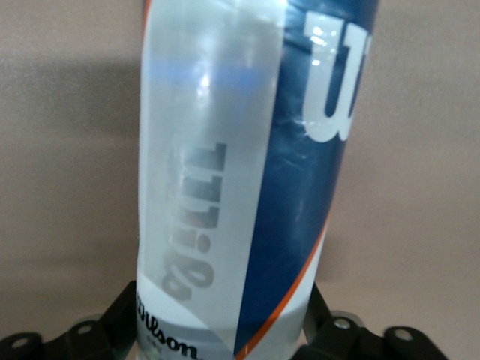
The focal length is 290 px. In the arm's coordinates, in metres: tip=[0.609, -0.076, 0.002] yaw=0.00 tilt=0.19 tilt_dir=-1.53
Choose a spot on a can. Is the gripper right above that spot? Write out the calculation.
Can: pixel (250, 82)
Where the gripper would land: (222, 283)
Offset right in the image ≈ 0.014 m
Offset up in the image ≈ 0.109 m
Image right, in the arm's axes = (cos(yaw), sin(yaw)) = (cos(0.00), sin(0.00)) = (1.000, 0.000)
Image up, in the arm's axes = (-sin(yaw), cos(yaw)) = (0.000, 1.000)
Move = offset right × image right + offset up × image up = 0.014 × (1.000, 0.000) + 0.109 × (0.000, 1.000) = (0.014, 0.109) m
New position = tip + move = (0.609, -0.076) + (0.014, 0.109) = (0.623, 0.033) m
Distance to move = √(0.014² + 0.109²) = 0.110 m
Lined up (within 0.02 m)? 0.110 ≥ 0.02, so no
